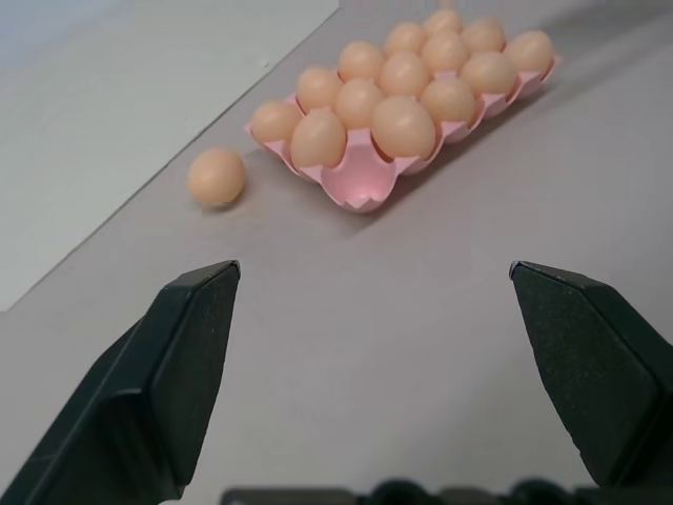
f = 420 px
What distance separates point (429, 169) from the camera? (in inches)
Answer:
11.8 in
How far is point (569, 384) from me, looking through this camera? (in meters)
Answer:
0.080 m
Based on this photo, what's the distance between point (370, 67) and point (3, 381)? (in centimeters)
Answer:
32.5 cm
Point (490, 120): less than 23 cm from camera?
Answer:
nope
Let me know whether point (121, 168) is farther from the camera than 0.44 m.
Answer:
nope
